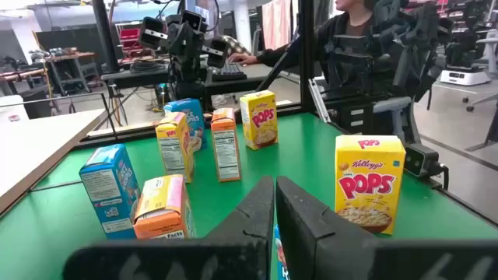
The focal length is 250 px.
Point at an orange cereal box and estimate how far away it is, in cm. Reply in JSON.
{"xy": [172, 128], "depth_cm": 43.4}
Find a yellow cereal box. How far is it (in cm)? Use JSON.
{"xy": [369, 155], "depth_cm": 29.7}
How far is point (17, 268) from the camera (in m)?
0.336
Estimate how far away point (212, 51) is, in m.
0.567
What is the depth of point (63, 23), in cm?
413.2
